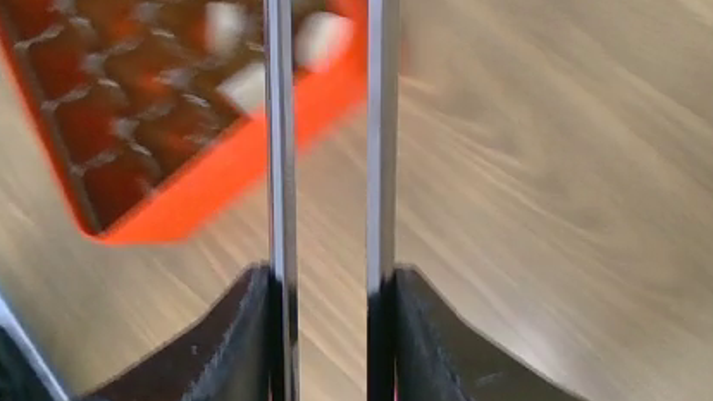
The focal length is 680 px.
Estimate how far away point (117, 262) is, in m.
0.408
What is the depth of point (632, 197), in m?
0.285
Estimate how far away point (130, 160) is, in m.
0.371
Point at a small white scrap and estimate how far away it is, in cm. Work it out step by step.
Pixel: (322, 35)
Edges: (307, 68), (334, 14)
Span in the image = sqrt((334 - 307)**2 + (68 - 14)**2) = 60 px
True span ~ 2.9 cm
Distance from the camera = focal length * true span / span in the image = 680 * 2.9 / 60 = 32.9 cm
